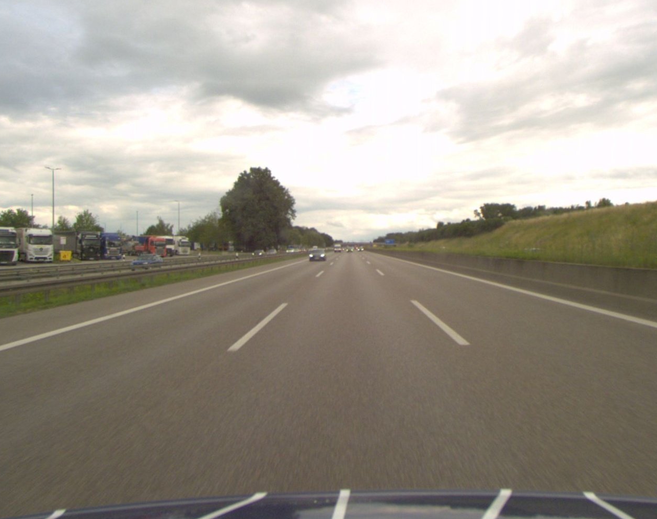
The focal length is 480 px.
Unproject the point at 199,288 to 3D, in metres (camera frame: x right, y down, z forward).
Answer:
(-5.58, 1.23, 21.01)

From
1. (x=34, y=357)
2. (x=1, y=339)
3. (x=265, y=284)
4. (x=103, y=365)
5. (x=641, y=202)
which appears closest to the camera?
(x=103, y=365)

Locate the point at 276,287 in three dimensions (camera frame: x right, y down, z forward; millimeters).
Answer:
(-2137, 1145, 20024)

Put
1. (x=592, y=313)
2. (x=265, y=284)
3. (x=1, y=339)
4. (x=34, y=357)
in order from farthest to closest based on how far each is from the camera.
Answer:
(x=265, y=284) → (x=592, y=313) → (x=1, y=339) → (x=34, y=357)

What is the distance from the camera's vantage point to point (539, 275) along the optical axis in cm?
1513

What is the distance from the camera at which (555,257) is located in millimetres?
16040

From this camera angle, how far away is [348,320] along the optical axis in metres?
10.6

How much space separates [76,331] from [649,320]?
11760 millimetres

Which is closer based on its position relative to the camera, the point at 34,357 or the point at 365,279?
the point at 34,357

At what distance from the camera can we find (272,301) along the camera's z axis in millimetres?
14776

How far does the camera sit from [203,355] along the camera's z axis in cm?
769

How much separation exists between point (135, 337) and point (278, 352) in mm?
3432

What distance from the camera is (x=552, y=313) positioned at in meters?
10.6

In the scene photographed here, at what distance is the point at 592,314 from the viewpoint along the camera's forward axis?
10345 mm

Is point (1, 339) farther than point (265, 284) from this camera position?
No

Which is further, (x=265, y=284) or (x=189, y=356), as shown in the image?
(x=265, y=284)

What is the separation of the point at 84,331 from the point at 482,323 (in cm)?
843

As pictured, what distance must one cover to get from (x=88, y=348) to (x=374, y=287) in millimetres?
11710

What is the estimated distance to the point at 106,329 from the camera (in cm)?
1054

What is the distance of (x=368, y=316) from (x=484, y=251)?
1582 centimetres

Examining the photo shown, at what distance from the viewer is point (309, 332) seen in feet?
30.5

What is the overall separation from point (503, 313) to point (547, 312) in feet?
3.33

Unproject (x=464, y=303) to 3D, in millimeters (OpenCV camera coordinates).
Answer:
(3807, 1206, 13057)
